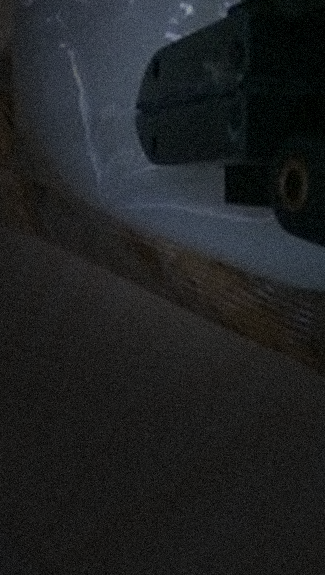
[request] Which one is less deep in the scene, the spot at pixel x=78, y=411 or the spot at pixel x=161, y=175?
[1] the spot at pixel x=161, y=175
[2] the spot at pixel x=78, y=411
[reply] [1]
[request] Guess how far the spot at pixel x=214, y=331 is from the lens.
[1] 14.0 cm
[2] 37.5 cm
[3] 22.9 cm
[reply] [1]
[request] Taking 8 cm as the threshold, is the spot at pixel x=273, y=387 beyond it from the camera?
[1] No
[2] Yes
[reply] [2]
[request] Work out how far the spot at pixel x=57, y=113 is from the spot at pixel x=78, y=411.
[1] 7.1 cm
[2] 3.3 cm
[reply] [1]
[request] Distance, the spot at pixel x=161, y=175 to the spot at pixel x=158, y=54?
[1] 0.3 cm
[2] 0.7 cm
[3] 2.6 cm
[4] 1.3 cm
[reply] [3]
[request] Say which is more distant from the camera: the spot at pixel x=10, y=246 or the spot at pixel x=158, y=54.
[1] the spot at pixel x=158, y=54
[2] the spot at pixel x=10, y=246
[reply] [2]
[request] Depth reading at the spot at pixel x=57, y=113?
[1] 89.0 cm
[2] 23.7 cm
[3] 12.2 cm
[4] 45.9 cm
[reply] [3]
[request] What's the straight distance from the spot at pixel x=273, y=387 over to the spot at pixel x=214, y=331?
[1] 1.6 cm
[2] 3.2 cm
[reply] [1]
